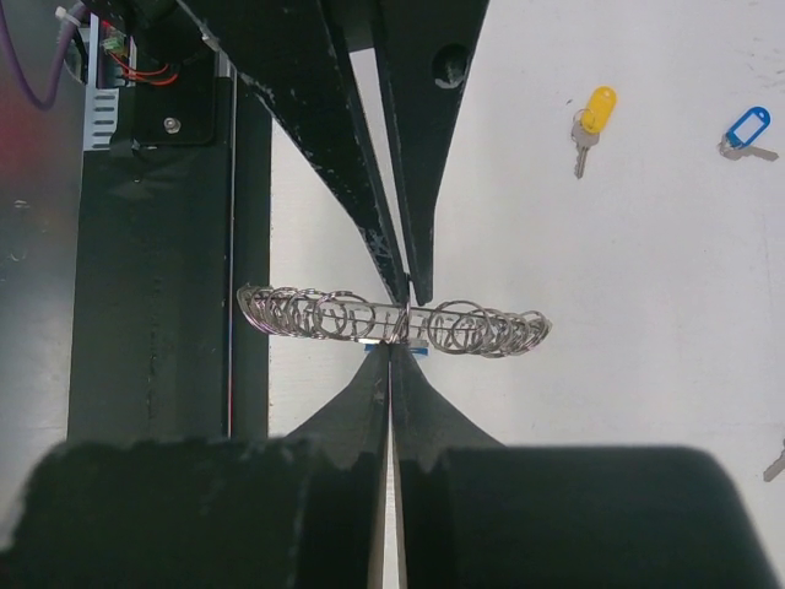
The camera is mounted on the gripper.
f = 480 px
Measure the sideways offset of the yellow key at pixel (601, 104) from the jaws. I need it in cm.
18.8 cm to the right
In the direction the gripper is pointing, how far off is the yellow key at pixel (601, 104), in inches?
About 12.8 in
